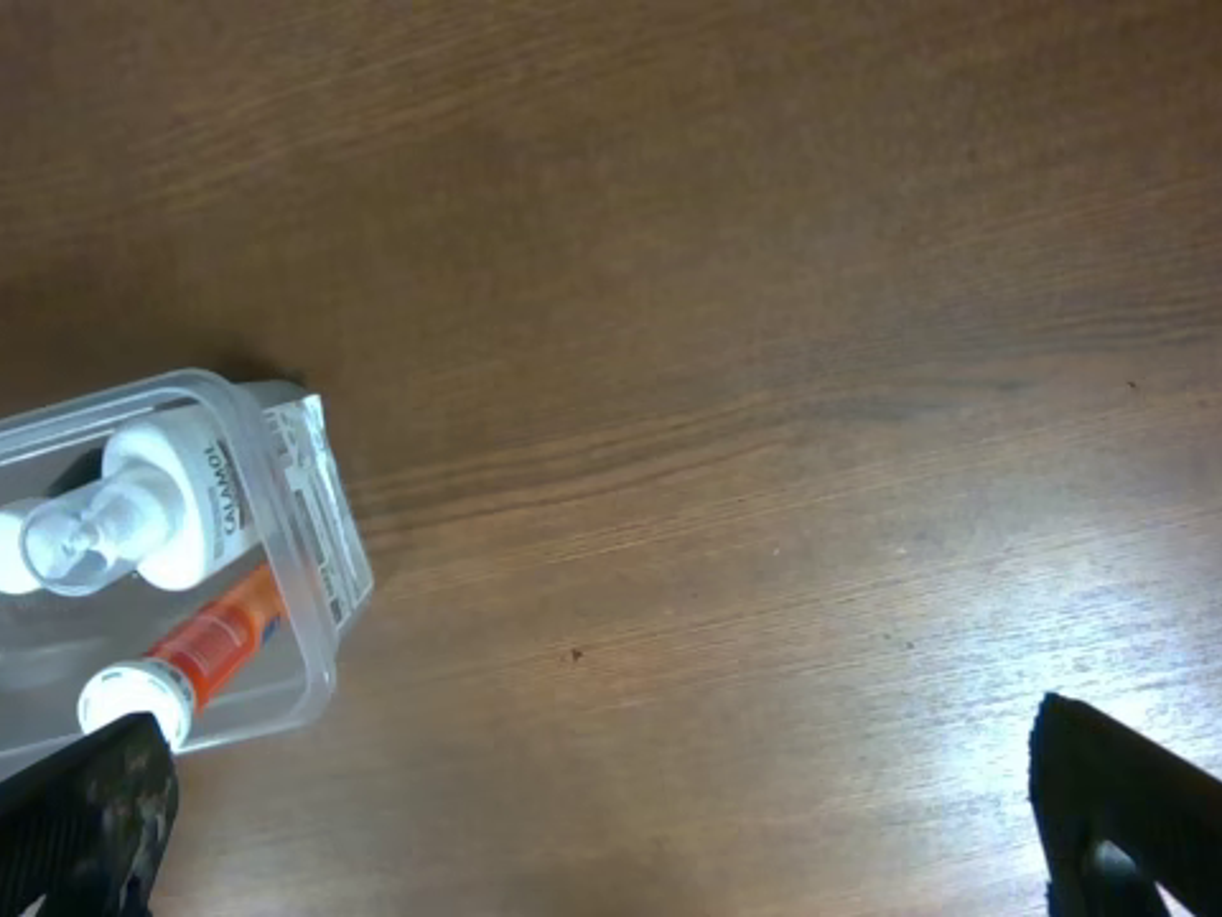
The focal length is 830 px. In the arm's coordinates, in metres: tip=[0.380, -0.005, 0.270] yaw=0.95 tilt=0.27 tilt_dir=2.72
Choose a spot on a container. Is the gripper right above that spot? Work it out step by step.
Container: at (311, 485)
Where the gripper would land: (606, 431)
Error right in the image ≈ -0.118 m
Error up in the image ≈ -0.017 m
Image right, in the arm's axes = (cos(yaw), sin(yaw)) = (cos(0.95), sin(0.95)) = (0.582, 0.813)
Image up, in the arm's axes = (-sin(yaw), cos(yaw)) = (-0.813, 0.582)
Move = error right · image right + error up · image up = -0.118 · (0.582, 0.813) + (-0.017) · (-0.813, 0.582) = (-0.055, -0.106) m
Goal = tip + move = (0.380, -0.005) + (-0.055, -0.106) = (0.325, -0.111) m
Distance to move = √((-0.055)² + (-0.106)²) = 0.119 m
Lined up (within 0.02 m)? 0.119 ≥ 0.02, so no
